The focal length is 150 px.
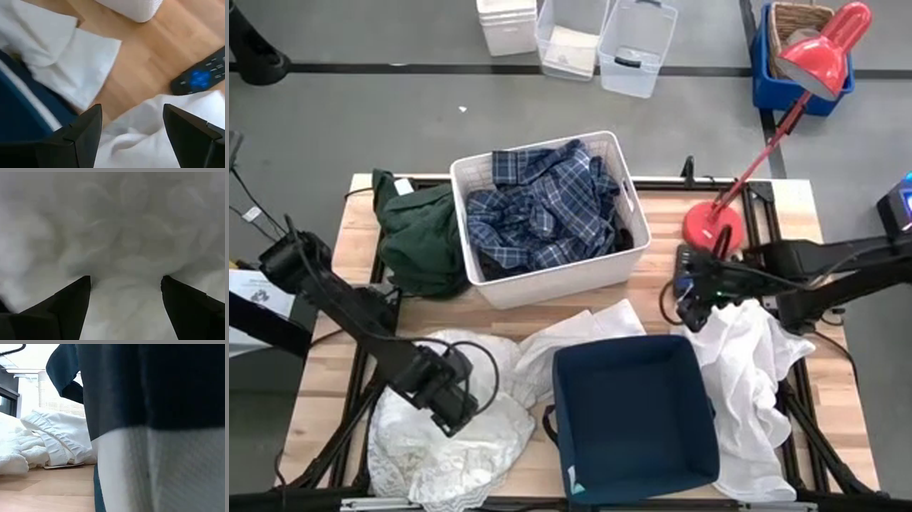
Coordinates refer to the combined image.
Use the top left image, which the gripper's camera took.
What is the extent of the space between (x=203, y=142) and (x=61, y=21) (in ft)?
0.993

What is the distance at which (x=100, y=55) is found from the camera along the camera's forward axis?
0.273 meters

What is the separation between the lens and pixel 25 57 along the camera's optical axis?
11.08 inches

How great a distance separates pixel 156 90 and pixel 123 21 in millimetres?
136

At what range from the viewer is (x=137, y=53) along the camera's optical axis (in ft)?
0.853

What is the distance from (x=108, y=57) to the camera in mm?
269

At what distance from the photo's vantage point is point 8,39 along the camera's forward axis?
28.2 centimetres

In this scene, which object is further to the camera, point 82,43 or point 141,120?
point 82,43

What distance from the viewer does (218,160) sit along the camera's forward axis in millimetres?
53

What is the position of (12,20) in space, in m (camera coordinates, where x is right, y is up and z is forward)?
(-0.181, 0.116, 0.286)

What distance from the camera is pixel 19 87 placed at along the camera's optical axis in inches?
6.55

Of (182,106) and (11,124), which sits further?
(11,124)

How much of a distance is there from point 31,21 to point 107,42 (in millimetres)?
150

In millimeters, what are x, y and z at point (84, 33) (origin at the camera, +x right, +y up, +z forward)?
(-51, 95, 285)

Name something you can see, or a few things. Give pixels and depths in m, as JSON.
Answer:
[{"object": "black remote control", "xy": [215, 70], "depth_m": 0.211}]

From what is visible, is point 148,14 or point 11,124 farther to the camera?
point 11,124

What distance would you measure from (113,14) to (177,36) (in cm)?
11.9

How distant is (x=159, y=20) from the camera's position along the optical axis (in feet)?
0.842
